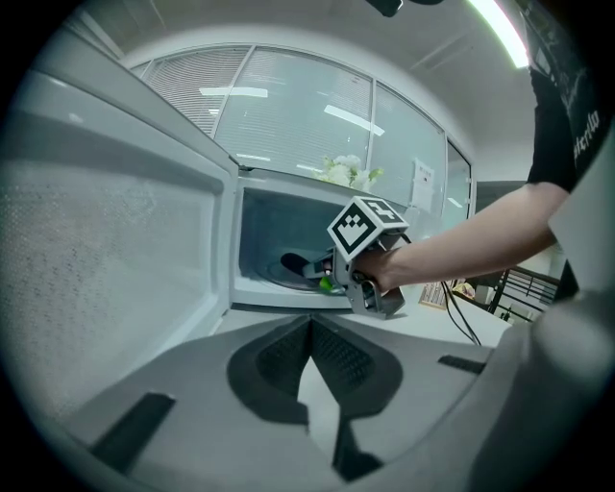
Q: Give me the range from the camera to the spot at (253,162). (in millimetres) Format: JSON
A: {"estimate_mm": 796}
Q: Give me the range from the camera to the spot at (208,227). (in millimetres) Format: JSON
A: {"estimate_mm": 157}
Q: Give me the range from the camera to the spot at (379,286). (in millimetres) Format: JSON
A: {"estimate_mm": 190}
